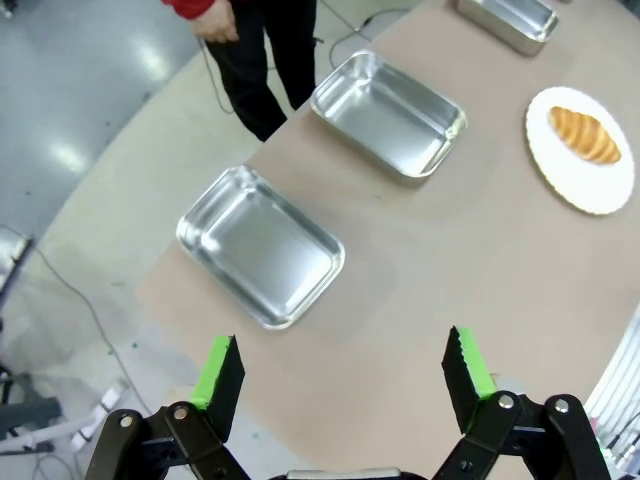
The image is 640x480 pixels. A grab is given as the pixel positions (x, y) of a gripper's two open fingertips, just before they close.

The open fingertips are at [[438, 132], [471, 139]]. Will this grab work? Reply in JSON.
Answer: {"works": true}

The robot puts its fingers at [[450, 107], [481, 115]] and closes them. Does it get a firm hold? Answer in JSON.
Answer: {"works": false, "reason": "finger_hits_object"}

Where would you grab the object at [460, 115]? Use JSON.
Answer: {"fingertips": [[340, 162], [362, 130]]}

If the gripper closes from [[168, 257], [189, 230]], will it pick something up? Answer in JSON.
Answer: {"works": false, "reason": "finger_hits_object"}

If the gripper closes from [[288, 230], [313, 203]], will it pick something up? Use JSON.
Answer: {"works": true}

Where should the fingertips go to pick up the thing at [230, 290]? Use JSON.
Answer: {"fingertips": [[279, 223], [302, 193]]}

